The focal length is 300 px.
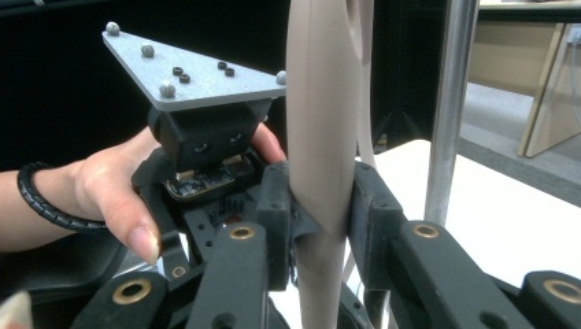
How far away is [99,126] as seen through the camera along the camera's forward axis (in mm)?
1039

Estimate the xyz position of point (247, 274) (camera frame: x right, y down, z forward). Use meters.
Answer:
(-0.008, 0.022, 0.059)

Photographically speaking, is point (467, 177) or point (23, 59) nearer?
point (467, 177)

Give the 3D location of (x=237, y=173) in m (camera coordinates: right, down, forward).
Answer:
(-0.030, 0.005, 0.170)

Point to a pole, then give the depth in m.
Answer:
(450,103), 0.203 m

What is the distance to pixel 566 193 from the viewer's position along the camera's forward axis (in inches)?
53.39

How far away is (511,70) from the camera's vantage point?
4.958ft

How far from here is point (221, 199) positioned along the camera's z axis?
170mm

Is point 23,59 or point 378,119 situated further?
point 378,119

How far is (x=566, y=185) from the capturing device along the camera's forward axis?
140.2 cm

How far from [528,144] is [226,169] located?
193.1 centimetres

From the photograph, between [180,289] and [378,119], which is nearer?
[180,289]

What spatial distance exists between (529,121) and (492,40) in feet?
1.514

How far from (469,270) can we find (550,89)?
1843 mm

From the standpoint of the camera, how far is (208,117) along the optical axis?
5.96 inches

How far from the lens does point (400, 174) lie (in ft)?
1.796

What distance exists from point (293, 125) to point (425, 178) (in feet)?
1.658

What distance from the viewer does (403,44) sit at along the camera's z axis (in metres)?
1.327
